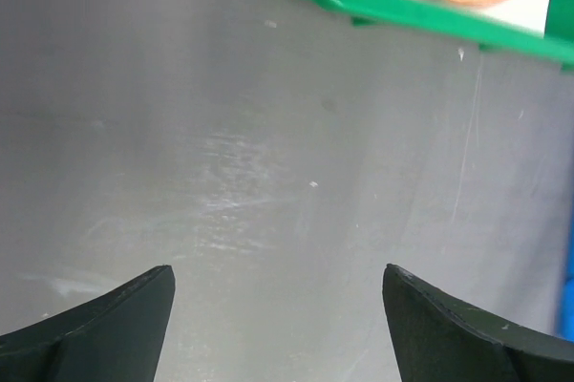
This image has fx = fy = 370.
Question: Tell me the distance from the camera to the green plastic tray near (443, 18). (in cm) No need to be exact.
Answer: Roughly 19 cm.

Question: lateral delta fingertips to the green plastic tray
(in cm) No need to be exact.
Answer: Right: 9 cm.

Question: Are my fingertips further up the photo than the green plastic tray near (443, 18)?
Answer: No.

